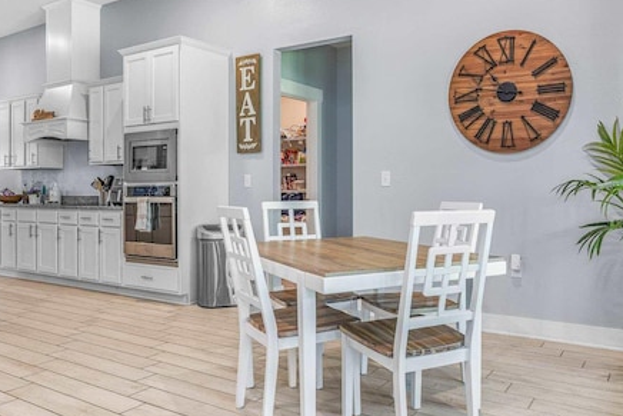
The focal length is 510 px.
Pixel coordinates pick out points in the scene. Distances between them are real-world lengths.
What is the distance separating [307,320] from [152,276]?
132 inches

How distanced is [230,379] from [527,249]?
2.15m

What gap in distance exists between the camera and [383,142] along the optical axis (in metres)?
4.12

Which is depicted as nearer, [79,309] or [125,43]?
[79,309]

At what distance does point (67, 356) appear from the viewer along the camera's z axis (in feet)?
11.0

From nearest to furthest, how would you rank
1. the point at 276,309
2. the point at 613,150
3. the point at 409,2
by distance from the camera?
the point at 276,309 → the point at 613,150 → the point at 409,2

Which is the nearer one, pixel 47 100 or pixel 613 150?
pixel 613 150

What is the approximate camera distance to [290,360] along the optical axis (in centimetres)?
268

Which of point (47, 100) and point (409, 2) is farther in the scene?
point (47, 100)

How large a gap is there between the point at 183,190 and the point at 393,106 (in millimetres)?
2062

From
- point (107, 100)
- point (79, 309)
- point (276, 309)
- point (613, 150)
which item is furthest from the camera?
point (107, 100)

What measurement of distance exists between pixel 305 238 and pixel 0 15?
5716 mm

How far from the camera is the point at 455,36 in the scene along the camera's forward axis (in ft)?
12.3

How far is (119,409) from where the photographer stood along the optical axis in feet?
8.22

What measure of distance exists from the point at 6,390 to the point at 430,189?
2915 mm

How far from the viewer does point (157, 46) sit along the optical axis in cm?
488

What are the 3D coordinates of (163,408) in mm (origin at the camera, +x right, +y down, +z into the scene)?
(-687, 936, 2502)

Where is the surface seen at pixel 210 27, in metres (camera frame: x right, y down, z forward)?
(-1.01, -1.83, 5.25)

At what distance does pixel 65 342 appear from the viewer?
12.0 ft

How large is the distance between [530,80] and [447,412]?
2.30m

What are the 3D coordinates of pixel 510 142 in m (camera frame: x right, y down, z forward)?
(1.41, -0.46, 3.52)

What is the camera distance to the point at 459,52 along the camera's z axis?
373 cm

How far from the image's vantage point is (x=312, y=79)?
608 centimetres
